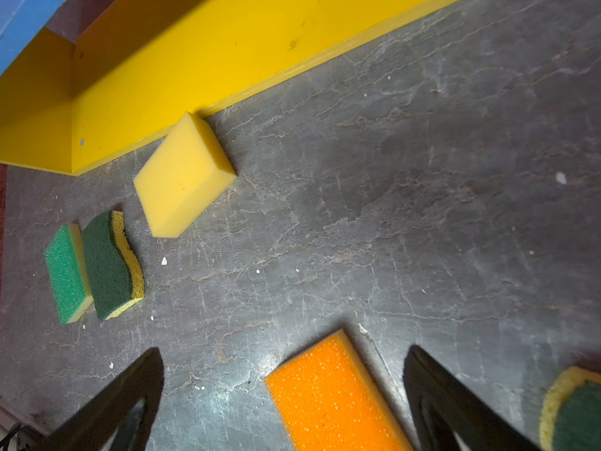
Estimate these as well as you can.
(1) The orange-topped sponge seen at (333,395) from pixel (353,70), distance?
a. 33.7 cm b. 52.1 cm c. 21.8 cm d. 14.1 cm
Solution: c. 21.8 cm
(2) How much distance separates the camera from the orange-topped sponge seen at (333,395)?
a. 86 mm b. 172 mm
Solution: b. 172 mm
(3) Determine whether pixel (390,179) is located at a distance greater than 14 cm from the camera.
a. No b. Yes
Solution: b. Yes
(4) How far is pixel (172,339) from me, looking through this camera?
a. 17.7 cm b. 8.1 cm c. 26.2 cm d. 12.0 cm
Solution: c. 26.2 cm
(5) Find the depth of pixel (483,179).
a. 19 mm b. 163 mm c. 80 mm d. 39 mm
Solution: b. 163 mm
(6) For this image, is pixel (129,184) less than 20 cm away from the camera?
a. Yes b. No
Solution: b. No
